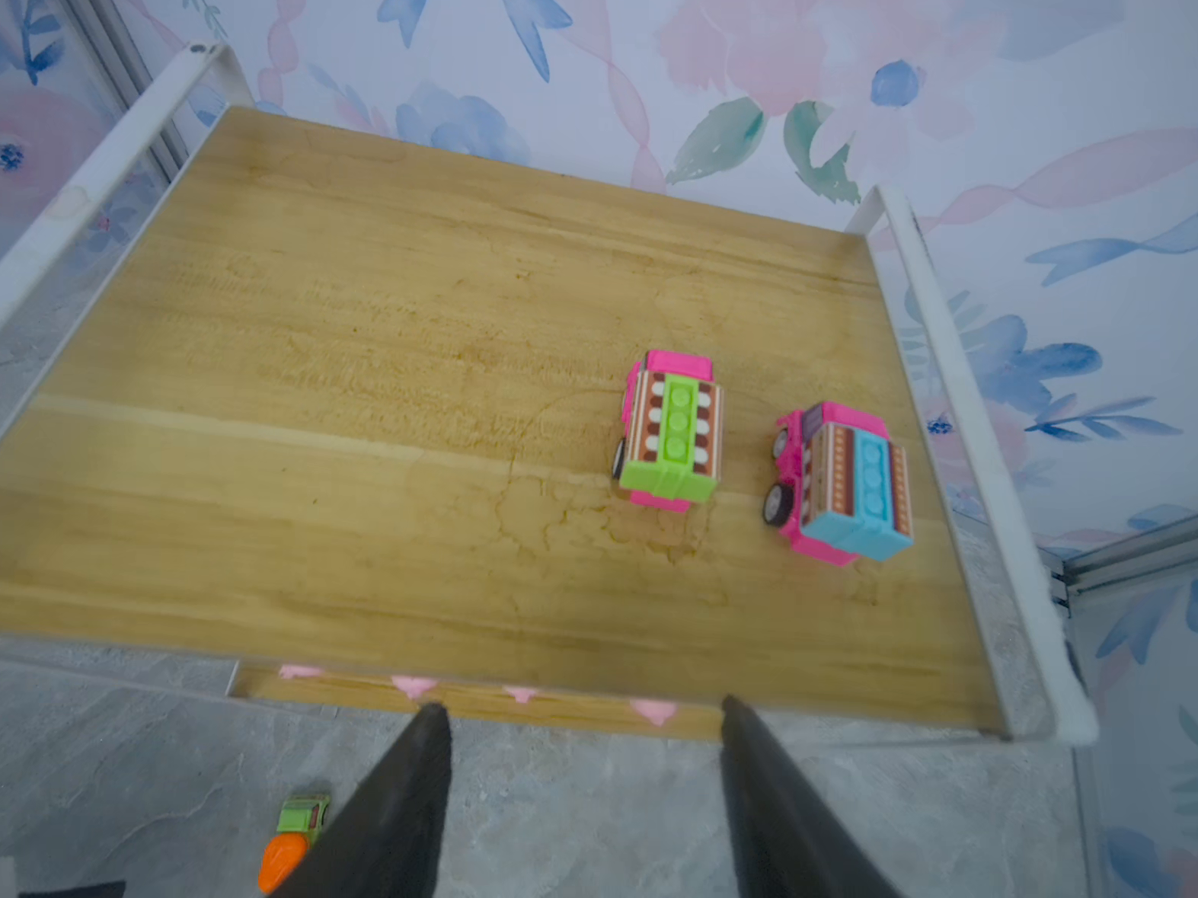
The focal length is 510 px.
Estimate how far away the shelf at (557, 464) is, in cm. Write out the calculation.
Actual size ≈ 29.0 cm
Edge pixels: (56, 363), (955, 545)
Apparent size = √((955 − 56)² + (545 − 363)²) = 917 px
Distance from the camera = focal length × actual size ÷ apparent size = 510 × 29.0 ÷ 917 = 16.1 cm
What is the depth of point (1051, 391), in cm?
46.6
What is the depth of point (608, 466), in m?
0.166
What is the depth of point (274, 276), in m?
0.178
